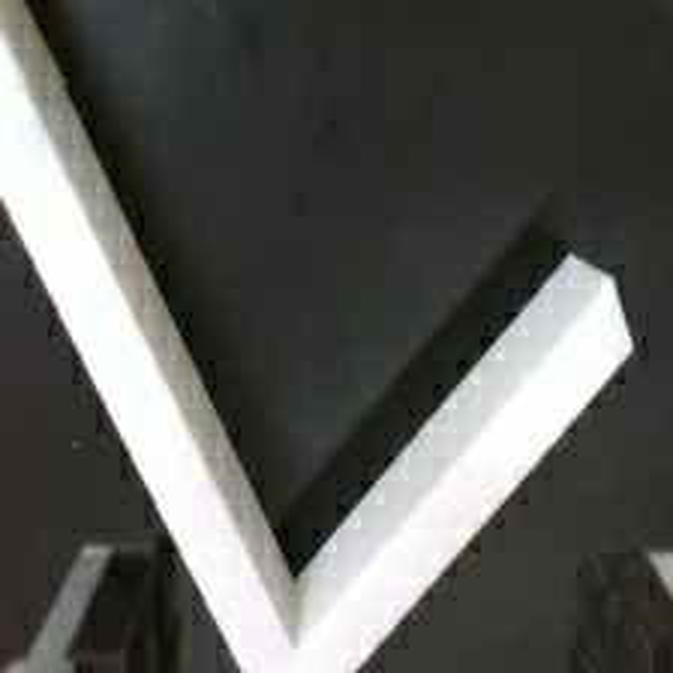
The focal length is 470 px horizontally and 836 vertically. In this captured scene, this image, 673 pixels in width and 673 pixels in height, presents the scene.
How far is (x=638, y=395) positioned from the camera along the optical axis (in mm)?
229

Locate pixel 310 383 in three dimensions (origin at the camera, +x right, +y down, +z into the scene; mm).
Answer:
(-13, 13, 210)

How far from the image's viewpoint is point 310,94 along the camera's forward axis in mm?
192

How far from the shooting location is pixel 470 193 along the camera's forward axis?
20.6cm

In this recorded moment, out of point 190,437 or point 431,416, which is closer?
point 190,437

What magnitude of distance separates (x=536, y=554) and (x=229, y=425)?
6.02 inches

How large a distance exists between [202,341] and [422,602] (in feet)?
0.412

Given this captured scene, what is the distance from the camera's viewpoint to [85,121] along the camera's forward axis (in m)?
0.184

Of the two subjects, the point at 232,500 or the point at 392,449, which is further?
the point at 392,449

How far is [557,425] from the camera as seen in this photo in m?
0.193

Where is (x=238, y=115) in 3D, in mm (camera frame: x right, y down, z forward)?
(-41, -49, 190)

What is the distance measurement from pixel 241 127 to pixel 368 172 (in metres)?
0.053

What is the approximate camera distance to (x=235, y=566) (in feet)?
0.614

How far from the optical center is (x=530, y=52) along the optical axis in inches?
7.88

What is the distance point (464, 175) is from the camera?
0.670 feet

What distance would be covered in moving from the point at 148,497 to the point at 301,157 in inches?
4.18

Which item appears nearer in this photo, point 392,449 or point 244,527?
point 244,527

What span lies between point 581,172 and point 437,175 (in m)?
0.065

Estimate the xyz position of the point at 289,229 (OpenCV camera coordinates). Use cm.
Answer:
(-2.2, -2.4, 19.9)

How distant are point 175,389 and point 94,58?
77 millimetres

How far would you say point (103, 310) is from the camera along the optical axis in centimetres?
16.8
